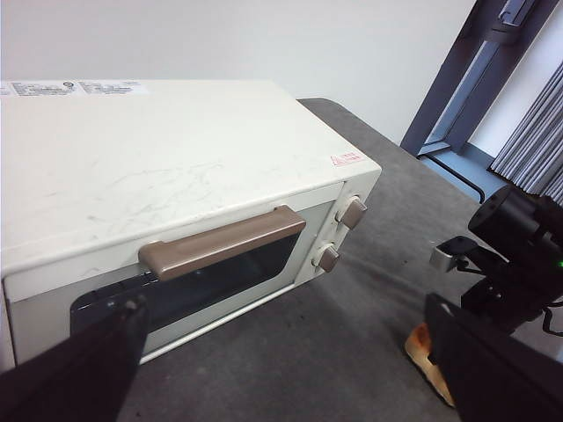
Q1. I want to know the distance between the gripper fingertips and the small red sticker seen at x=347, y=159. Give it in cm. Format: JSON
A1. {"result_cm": 32.0}

